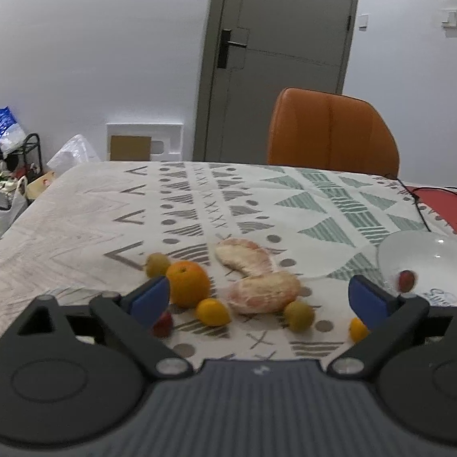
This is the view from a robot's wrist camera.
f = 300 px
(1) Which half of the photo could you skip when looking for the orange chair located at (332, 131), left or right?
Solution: left
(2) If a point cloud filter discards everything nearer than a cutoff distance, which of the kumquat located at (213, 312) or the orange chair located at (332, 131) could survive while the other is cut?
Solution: the orange chair
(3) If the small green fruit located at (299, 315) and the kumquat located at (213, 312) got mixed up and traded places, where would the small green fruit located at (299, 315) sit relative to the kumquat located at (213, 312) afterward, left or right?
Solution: left
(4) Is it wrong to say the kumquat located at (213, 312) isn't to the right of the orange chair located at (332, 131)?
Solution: no
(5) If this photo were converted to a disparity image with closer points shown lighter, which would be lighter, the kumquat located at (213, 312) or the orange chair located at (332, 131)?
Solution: the kumquat
